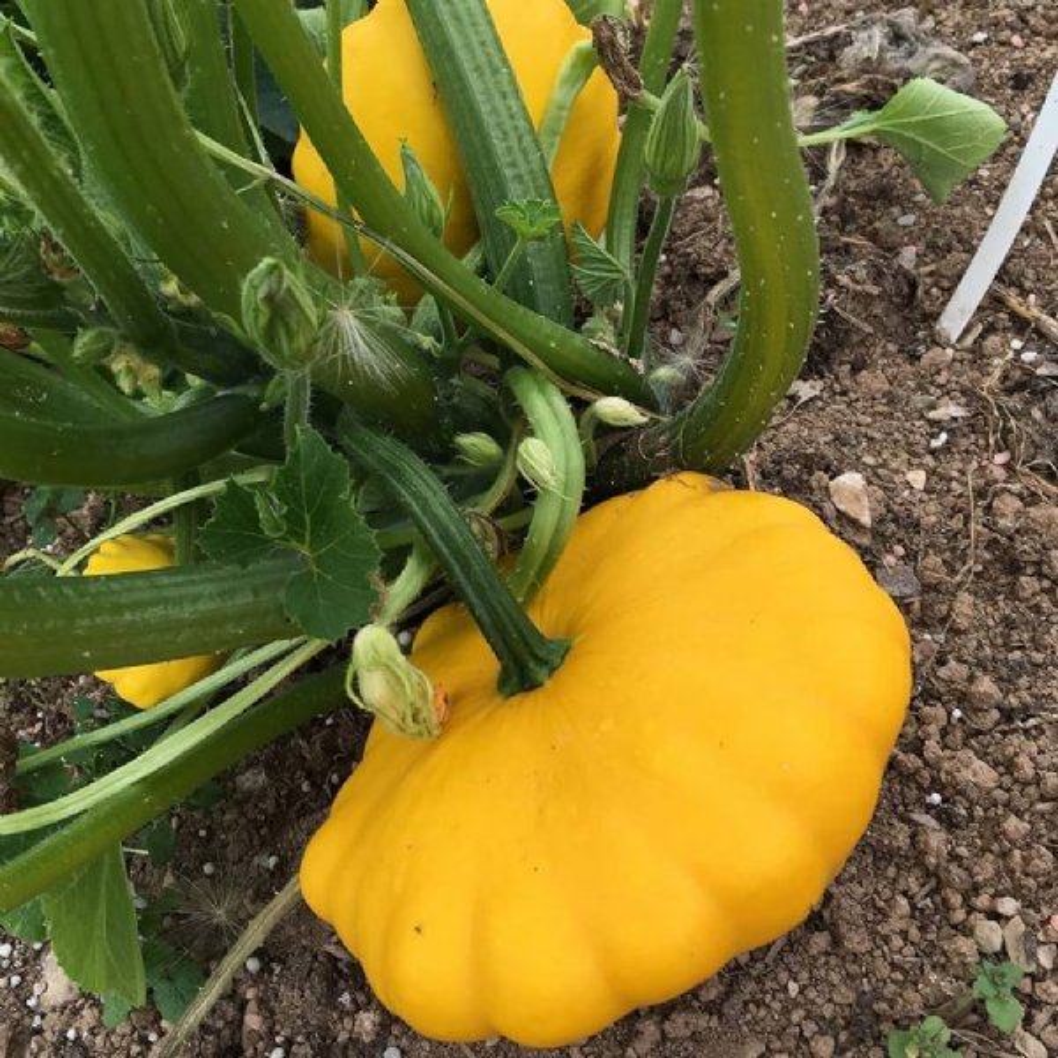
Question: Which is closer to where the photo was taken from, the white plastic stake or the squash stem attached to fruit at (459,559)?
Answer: Comparing the white plastic stake and the squash stem attached to fruit at (459,559), the smaller distance from the camera belongs to the squash stem attached to fruit.

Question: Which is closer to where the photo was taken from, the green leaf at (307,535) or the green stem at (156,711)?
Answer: Comparing the green leaf at (307,535) and the green stem at (156,711), the smaller distance from the camera belongs to the green leaf.

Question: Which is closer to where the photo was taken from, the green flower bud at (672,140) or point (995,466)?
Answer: Comparing the green flower bud at (672,140) and point (995,466), the smaller distance from the camera belongs to the green flower bud at (672,140).

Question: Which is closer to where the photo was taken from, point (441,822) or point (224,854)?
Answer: Comparing point (441,822) and point (224,854), the smaller distance from the camera belongs to point (441,822).

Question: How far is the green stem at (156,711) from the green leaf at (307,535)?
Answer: The straight-line distance between the green stem at (156,711) and the green leaf at (307,535) is 15.3cm.

